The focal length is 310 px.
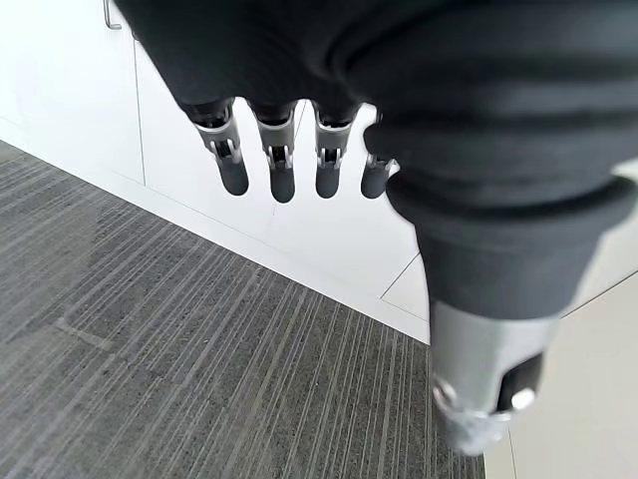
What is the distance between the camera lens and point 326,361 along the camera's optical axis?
0.81 m

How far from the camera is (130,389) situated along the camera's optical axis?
2.032 feet

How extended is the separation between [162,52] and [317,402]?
76.6 centimetres

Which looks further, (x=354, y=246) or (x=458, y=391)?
(x=354, y=246)

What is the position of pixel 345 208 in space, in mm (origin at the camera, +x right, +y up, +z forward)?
(53, 123, 745)

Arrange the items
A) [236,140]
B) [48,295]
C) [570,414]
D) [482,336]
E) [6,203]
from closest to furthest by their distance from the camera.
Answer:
[482,336]
[236,140]
[570,414]
[48,295]
[6,203]

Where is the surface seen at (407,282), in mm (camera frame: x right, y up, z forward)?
(229, -66, 836)

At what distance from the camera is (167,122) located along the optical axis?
0.75 m

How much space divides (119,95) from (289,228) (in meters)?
0.52

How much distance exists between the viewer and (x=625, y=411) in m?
0.51

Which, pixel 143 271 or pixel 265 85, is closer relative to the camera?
pixel 265 85

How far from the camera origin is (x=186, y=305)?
783 mm

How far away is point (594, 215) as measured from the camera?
0.152 feet

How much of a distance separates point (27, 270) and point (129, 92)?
1.557 ft

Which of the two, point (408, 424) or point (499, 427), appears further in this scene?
point (408, 424)

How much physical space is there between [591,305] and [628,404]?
0.741ft

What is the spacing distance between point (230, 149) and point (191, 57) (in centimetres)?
7.0

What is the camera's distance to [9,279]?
670mm

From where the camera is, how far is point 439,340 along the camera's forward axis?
2.88 inches

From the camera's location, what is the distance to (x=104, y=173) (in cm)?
91.5

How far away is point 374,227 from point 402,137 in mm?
711

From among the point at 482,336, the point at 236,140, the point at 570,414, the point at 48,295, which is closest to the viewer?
the point at 482,336

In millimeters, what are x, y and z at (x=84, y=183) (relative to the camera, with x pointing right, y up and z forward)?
(-725, 230, 932)
